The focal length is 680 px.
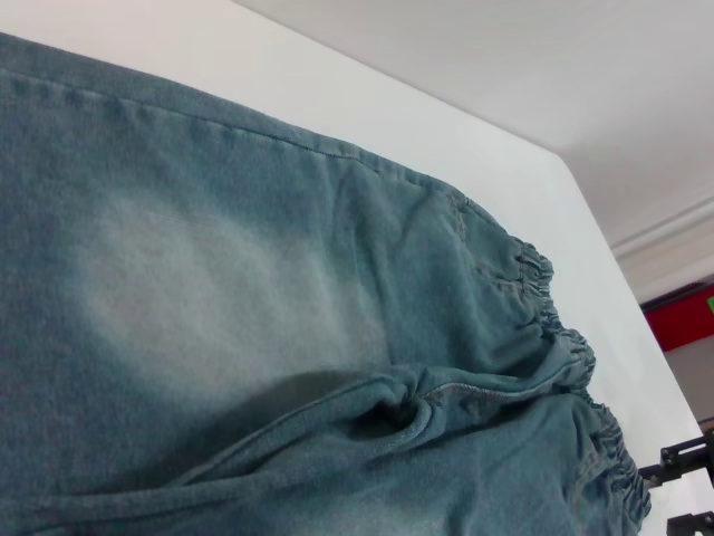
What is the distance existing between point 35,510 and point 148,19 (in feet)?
0.835

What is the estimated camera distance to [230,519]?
0.778ft

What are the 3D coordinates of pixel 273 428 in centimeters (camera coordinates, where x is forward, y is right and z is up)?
(24.7, -2.7, -5.7)

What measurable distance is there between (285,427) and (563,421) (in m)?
0.233

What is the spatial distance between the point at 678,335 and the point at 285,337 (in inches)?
90.00

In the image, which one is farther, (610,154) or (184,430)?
(610,154)

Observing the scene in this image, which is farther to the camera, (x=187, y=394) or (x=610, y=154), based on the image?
(x=610, y=154)

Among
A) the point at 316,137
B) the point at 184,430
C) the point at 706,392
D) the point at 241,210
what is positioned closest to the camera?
the point at 184,430

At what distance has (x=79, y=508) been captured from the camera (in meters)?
0.201

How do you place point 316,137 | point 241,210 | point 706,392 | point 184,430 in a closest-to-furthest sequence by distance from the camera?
point 184,430 → point 241,210 → point 316,137 → point 706,392

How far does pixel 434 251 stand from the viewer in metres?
0.449

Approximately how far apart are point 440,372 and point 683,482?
39.6 centimetres

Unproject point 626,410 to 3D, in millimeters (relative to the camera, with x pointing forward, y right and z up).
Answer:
(597, 241, -122)

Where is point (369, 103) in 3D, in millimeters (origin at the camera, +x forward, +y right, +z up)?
(504, 15, 124)

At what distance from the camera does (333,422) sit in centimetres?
26.6

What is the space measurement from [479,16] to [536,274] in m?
0.200

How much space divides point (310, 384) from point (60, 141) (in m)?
0.148

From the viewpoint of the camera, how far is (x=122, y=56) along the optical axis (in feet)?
1.074

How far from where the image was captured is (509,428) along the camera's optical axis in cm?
37.9

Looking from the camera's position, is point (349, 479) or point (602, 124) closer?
point (349, 479)

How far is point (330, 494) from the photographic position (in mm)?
280

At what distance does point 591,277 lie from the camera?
27.51 inches

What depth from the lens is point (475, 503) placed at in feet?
1.135
